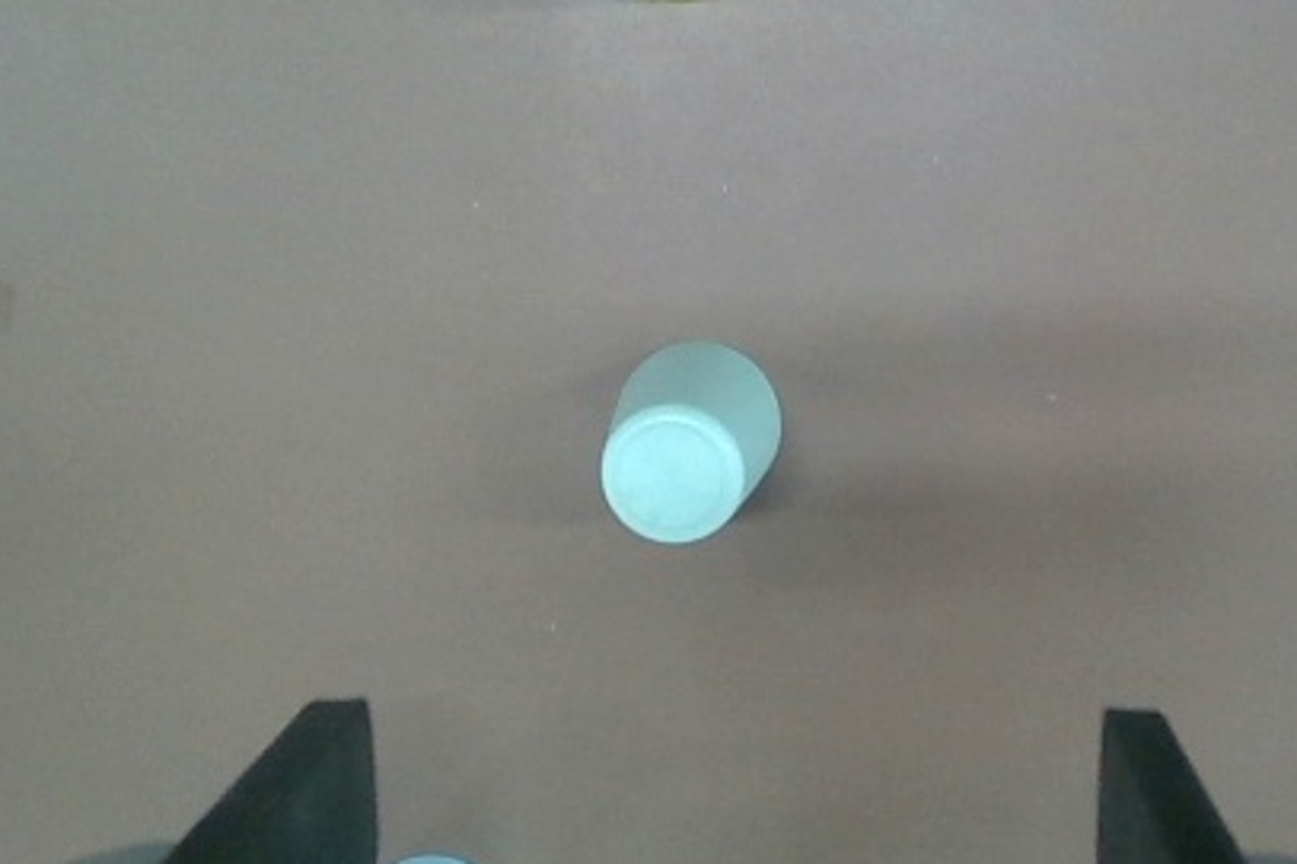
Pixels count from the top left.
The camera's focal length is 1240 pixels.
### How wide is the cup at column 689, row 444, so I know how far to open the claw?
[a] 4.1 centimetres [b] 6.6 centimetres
b

